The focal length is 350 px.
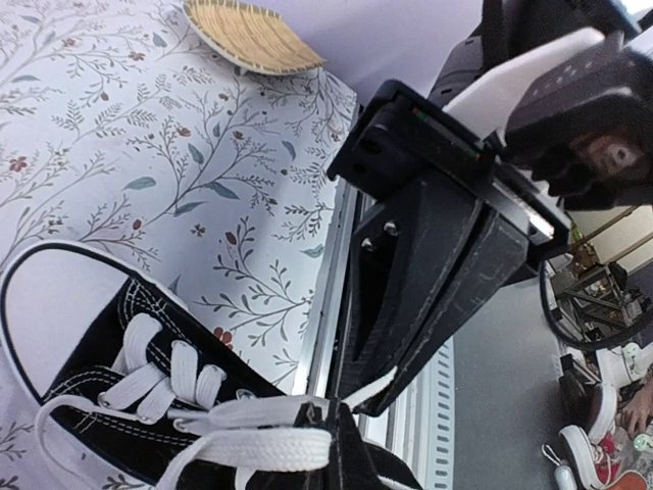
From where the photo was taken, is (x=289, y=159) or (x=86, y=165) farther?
(x=289, y=159)

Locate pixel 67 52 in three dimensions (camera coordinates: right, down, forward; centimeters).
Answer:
(-23.9, -17.6, 23.2)

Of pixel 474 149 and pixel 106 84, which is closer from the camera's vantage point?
pixel 474 149

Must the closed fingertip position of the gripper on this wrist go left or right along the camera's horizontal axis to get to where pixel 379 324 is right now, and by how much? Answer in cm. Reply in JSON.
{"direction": "right", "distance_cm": 1.7}

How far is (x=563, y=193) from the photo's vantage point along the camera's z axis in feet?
0.260

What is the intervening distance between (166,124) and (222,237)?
11.7 centimetres

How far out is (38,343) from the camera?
0.375 feet

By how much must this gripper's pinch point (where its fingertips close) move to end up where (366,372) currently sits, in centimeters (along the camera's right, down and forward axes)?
(1.3, -1.1, 0.9)

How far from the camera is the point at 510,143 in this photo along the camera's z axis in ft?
0.262

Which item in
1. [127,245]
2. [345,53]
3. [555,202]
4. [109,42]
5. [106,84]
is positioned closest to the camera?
[555,202]

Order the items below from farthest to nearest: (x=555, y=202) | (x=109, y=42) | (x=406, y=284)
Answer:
(x=109, y=42) → (x=555, y=202) → (x=406, y=284)

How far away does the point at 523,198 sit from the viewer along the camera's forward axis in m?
0.121

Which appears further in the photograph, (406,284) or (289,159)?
(289,159)

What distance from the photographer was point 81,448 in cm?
12.3

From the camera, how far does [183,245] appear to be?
0.732ft

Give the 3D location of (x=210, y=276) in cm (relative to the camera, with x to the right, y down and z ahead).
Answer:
(-7.6, 2.4, 22.4)

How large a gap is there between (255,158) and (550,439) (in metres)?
0.541

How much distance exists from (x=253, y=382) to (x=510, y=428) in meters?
0.358

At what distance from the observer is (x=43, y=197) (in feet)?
0.566

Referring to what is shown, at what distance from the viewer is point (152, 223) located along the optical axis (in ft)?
0.711

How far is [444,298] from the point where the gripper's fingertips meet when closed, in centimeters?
5.2

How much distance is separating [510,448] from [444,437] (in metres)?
0.133

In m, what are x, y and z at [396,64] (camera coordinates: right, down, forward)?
(0.128, -0.308, 0.550)

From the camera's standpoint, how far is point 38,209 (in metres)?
0.167

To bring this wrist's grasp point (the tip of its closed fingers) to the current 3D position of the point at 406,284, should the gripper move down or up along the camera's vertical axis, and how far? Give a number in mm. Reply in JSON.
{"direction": "up", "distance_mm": 39}

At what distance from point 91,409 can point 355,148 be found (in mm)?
146

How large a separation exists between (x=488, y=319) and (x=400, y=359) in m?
0.378
